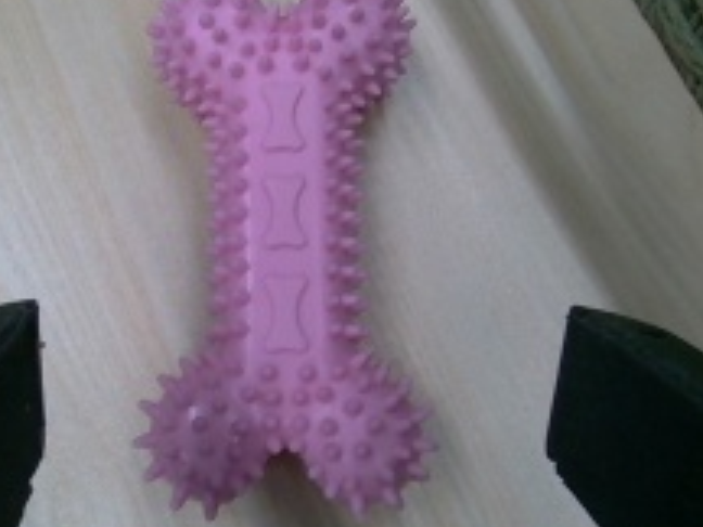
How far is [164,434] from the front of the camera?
0.429 feet

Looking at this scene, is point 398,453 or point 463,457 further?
point 463,457

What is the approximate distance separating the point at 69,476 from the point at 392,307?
8.4 centimetres

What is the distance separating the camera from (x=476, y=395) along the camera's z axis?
16.5 cm

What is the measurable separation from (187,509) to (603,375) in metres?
0.099

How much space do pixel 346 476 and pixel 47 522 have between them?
7.2 cm

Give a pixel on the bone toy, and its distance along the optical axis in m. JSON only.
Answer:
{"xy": [284, 242], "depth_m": 0.141}

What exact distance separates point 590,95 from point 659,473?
0.400 feet

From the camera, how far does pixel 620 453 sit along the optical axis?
0.294ft

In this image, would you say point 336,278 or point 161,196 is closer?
point 336,278

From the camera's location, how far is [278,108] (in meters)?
0.147

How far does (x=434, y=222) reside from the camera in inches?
6.85

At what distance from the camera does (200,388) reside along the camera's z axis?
0.133 m

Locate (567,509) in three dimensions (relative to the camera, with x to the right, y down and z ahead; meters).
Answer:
(0.046, 0.053, 0.161)

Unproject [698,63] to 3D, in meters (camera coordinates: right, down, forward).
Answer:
(0.078, -0.046, 0.181)

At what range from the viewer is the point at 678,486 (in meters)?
0.081

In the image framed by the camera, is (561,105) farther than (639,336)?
Yes

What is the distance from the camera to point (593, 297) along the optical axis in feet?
0.568
